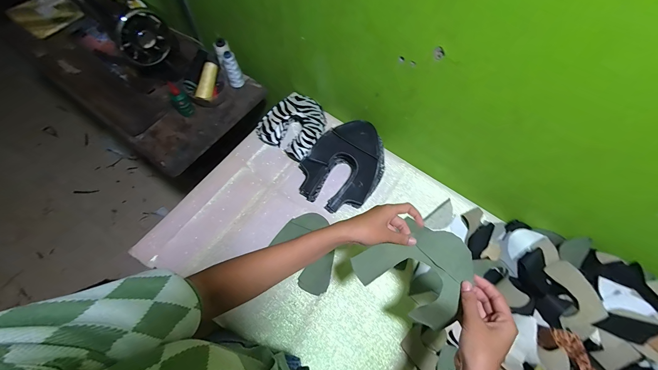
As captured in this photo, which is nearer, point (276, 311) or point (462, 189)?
point (276, 311)

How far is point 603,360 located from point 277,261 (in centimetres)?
66.1

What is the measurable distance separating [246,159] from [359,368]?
57.7cm

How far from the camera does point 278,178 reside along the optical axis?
759 mm

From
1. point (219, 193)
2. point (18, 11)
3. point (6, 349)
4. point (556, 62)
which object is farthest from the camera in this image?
point (18, 11)

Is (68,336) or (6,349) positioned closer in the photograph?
(6,349)

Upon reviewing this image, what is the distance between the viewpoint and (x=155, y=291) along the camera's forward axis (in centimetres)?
30.0

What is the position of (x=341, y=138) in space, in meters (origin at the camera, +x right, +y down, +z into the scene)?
(0.033, -0.122, 0.721)

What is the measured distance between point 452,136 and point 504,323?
38.9 cm

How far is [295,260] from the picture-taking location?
0.398 metres

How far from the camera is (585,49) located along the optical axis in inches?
14.51

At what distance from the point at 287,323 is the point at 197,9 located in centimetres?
93.5

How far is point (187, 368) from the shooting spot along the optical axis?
23.1 cm

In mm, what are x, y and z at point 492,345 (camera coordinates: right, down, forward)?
(198, 194, 335)

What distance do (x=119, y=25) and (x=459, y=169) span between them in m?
0.904

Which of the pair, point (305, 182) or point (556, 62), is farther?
point (305, 182)

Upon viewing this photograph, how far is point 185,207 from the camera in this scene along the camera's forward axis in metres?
0.701

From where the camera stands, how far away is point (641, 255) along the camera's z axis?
21.47 inches

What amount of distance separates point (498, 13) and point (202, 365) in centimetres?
55.1

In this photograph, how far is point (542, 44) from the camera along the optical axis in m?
0.390

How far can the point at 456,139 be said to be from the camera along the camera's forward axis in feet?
2.017

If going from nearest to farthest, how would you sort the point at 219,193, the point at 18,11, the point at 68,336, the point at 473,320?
the point at 68,336, the point at 473,320, the point at 219,193, the point at 18,11

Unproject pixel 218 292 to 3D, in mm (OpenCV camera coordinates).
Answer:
(-152, 148, 381)
